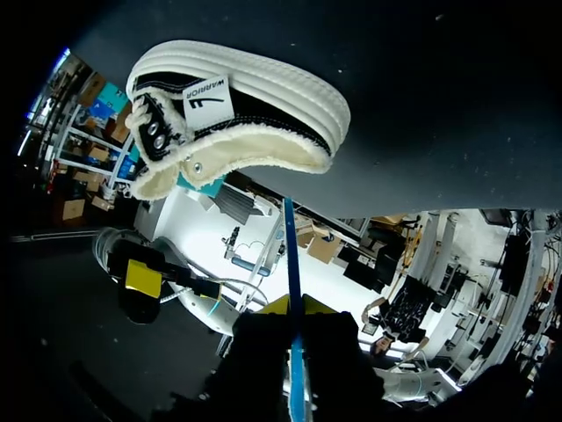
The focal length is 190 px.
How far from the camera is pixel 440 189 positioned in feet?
0.44

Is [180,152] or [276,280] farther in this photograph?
[276,280]

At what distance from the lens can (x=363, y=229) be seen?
4.591 ft

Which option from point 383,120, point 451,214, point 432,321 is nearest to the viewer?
point 383,120

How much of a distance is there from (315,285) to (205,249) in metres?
2.35

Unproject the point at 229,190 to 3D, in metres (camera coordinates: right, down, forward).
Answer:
(-1.133, -0.603, 3.118)

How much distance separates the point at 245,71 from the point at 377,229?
2452mm

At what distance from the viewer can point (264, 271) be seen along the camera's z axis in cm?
174.1

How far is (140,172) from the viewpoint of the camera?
10.0 cm

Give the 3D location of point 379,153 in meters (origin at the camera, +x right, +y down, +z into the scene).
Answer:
(0.079, -0.065, 0.147)

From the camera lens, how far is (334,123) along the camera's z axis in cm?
10.6

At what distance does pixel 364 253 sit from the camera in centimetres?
272.4

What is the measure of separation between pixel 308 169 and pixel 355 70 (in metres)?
0.09

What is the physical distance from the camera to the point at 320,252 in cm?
187.2

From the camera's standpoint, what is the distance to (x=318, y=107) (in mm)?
97

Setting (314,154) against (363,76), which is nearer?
(363,76)

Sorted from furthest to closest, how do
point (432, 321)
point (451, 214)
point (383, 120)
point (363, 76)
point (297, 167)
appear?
point (432, 321) > point (451, 214) > point (297, 167) > point (383, 120) > point (363, 76)

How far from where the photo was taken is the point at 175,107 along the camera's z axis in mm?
95

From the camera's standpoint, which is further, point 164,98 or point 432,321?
point 432,321

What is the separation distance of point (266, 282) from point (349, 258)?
1587 mm

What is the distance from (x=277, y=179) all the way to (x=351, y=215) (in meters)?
0.24

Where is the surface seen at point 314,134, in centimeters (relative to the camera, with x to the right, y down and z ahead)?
(1.3, -5.6, 10.5)

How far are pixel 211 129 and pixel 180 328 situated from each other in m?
3.69
